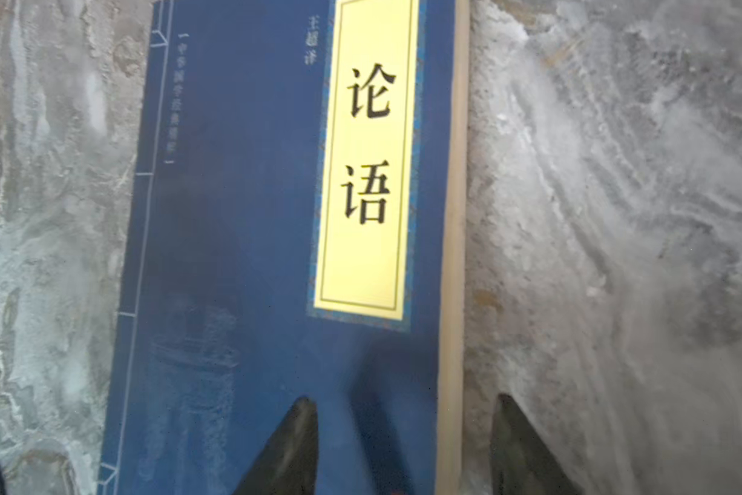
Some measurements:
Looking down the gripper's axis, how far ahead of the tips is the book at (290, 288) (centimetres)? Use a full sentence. In the gripper's forward direction, the gap from the tips to the book at (290, 288) measures 3.6 centimeters.
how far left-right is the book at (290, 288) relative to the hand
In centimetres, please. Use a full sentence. Laterally, the book at (290, 288) lies away from the gripper tips by 3.7 centimeters left.
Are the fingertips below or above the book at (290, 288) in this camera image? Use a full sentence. The fingertips appear below the book at (290, 288) in the camera image.
